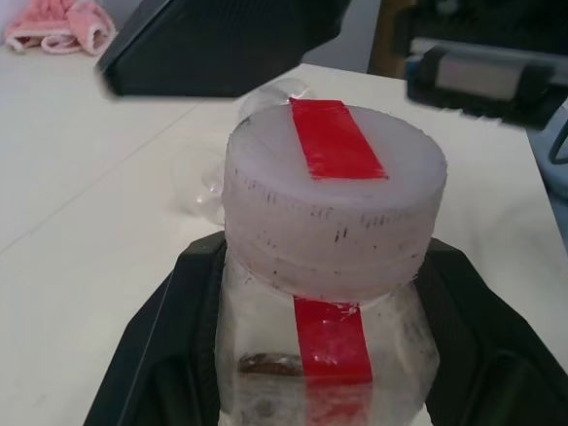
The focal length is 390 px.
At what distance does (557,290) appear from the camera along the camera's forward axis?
278 mm

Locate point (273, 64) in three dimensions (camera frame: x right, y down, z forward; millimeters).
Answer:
(-2, -29, 73)

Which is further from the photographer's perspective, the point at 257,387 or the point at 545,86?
the point at 545,86

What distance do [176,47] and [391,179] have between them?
42 millimetres

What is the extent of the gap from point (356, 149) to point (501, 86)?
0.052m

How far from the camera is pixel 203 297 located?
6.5 cm

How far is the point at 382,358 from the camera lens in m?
0.062

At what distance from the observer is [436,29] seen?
92 millimetres

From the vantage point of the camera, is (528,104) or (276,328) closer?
(276,328)

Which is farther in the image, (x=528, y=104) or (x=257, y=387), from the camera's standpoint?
(x=528, y=104)

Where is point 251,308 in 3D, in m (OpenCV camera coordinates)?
(-0.006, 0.016, 0.065)

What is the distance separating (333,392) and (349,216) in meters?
0.029

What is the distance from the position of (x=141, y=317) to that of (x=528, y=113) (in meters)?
0.102

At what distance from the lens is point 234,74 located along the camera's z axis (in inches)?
2.73

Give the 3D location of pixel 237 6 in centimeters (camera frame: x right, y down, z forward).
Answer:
(-0.8, -3.7, 6.7)

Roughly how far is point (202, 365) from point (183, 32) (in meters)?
0.055

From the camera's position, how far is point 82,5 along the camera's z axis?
25.15 inches

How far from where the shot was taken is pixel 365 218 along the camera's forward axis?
2.13 inches

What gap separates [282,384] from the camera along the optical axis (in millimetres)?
61

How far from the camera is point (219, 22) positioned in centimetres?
6.7
